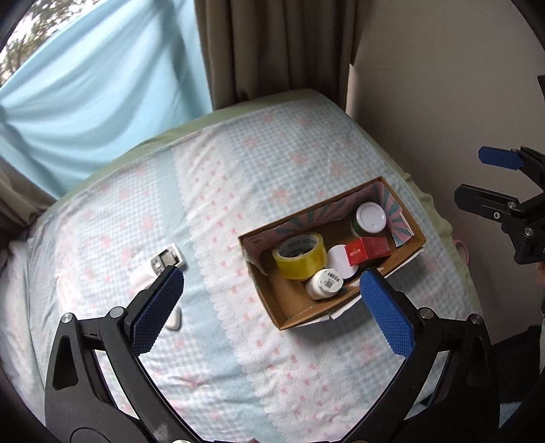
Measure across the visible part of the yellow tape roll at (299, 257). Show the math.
Real size ≈ 8.8 cm
Opposite edges: (278, 267), (324, 246)
Size in pixels = √((324 − 278)² + (267 − 246)²) = 51 px
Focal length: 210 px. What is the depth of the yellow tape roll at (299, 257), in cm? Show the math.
Distance from the camera = focal length × real size ÷ size in pixels = 210 × 8.8 ÷ 51 = 36.2 cm
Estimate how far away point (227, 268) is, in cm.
43.0
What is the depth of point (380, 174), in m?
0.516
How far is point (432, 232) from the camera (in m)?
0.418
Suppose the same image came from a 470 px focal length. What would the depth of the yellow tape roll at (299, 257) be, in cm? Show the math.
Distance from the camera = focal length × real size ÷ size in pixels = 470 × 8.8 ÷ 51 = 81.1 cm
